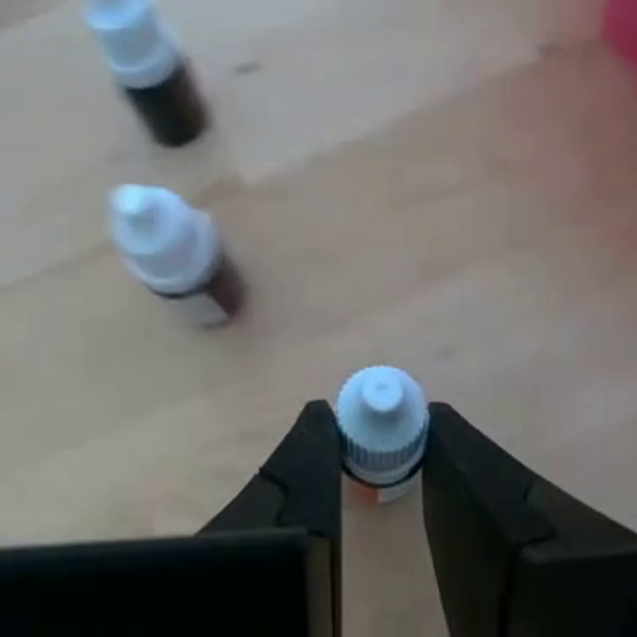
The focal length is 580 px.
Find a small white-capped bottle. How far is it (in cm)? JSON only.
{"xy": [381, 404], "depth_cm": 8.7}
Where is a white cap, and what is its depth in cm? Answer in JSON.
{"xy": [137, 43], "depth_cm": 13.2}
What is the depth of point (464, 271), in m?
0.140
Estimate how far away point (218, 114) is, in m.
0.164
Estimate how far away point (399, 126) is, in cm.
15.4
